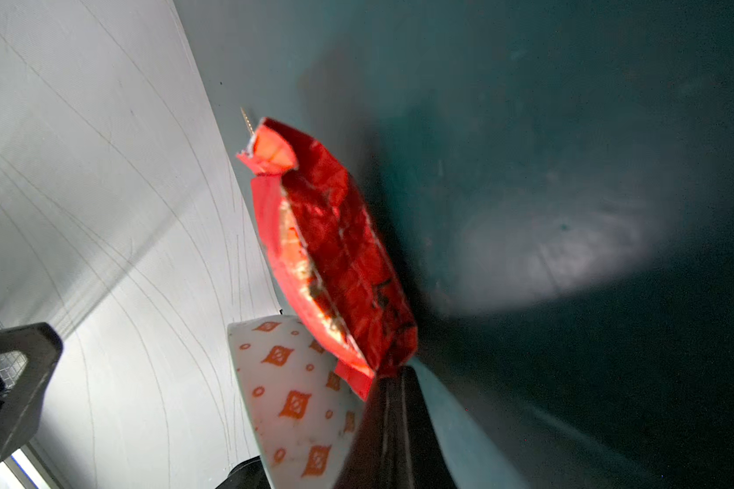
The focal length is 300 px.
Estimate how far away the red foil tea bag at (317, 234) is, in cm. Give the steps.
Real size ≈ 7.3 cm
Edges: (266, 118), (378, 373)
Size in the image = √((378 - 266)² + (373 - 118)²) = 279 px
Depth = focal length · real size / size in the image = 300 · 7.3 / 279 = 7.8 cm
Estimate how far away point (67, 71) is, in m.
0.396
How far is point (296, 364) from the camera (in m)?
0.134
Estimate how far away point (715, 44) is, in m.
0.028
